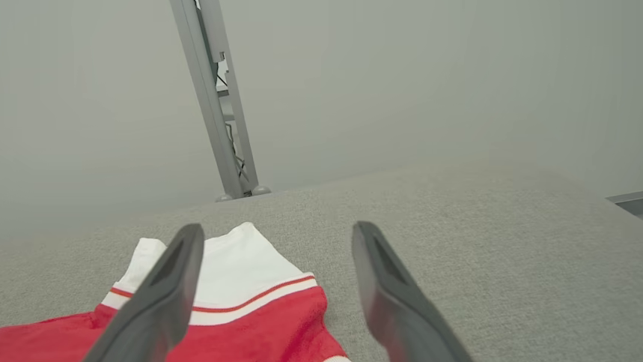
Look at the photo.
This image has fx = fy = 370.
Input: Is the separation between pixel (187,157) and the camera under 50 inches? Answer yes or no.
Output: yes
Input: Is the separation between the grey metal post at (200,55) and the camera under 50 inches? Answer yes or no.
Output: yes
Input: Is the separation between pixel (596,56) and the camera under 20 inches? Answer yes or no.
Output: no
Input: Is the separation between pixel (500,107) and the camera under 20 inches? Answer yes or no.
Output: no
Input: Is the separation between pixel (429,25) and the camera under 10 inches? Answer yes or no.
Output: no
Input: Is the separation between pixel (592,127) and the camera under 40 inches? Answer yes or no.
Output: yes
